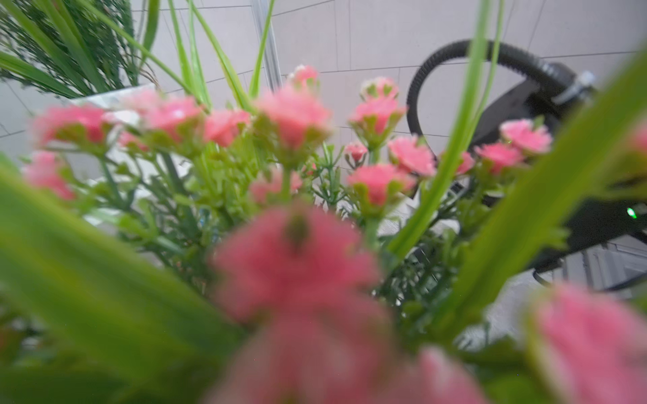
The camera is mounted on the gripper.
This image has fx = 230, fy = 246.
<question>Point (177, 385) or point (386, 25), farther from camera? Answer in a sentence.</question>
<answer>Point (386, 25) sits farther back.</answer>
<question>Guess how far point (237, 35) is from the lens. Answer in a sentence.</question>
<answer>The camera is 56.2 centimeters from point (237, 35).</answer>
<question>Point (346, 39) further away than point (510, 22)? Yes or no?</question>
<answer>Yes</answer>
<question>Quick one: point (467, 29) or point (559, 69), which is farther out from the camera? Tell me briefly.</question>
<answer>point (467, 29)</answer>
